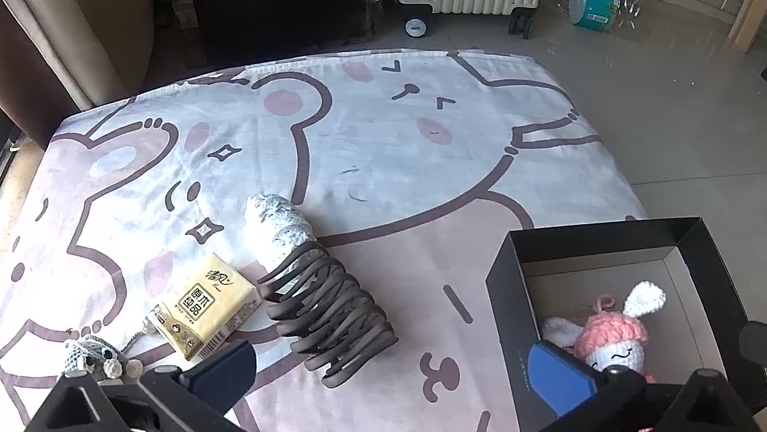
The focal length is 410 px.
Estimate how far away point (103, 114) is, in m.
0.445
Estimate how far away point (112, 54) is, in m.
0.480
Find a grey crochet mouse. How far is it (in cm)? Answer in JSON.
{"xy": [91, 356], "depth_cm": 23.3}
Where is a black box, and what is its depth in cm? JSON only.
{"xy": [588, 234], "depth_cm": 28.8}
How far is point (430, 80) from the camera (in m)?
0.478
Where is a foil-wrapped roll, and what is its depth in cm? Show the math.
Location: (277, 226)
Endpoints: (268, 313), (336, 258)
Apparent span = sqrt((336 - 268)^2 + (313 - 258)^2) = 87 px
True span: about 6.0 cm
Distance from the camera = focal length * true span / apparent span = 410 * 6.0 / 87 = 28.3 cm
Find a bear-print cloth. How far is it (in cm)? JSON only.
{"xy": [394, 154], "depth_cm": 40.4}
